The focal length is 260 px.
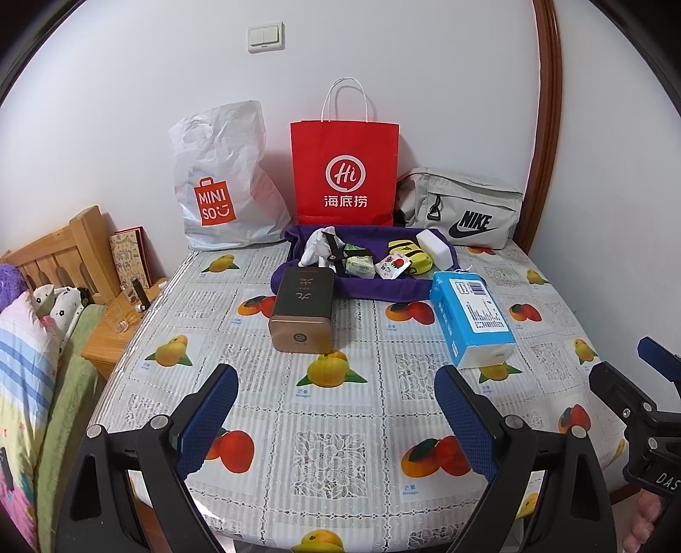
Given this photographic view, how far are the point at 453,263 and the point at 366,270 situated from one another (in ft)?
0.60

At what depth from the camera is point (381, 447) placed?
25.4 cm

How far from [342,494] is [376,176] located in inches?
22.24

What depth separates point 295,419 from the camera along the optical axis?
0.915 feet

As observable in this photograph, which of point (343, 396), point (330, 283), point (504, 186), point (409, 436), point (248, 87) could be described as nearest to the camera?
point (409, 436)

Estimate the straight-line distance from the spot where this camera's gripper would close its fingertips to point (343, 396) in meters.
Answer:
0.20

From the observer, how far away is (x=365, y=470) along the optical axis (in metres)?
0.23

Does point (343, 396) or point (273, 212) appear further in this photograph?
point (273, 212)

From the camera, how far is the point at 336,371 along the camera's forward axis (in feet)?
1.10

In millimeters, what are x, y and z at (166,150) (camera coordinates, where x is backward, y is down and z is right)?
(-543, -412, -484)

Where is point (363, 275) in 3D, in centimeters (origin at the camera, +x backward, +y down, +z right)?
(-46.5, -3.7, 4.7)

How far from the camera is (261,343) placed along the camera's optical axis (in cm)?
37.0

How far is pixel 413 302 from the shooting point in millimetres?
440

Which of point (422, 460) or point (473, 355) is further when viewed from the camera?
point (473, 355)

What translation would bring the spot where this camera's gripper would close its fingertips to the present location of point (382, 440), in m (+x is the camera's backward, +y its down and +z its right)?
(-0.130, 0.129, 0.052)

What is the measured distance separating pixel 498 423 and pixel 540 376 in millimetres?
365

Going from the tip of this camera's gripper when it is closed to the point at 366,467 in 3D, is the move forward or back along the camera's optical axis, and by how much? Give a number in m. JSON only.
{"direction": "forward", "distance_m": 0.105}

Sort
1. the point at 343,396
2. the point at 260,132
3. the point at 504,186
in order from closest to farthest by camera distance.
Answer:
1. the point at 343,396
2. the point at 260,132
3. the point at 504,186

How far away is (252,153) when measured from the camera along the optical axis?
1.426 feet

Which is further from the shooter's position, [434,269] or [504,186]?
[504,186]

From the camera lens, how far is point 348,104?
520mm

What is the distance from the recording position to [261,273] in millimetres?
502

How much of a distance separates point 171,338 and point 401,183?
61.6cm

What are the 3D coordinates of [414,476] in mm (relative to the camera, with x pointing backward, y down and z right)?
(-223, 194, 83)

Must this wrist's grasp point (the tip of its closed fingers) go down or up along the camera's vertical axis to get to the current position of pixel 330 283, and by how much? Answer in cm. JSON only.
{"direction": "up", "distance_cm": 5.2}

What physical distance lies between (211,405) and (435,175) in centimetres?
61.9

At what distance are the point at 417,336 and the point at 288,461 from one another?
0.838 ft
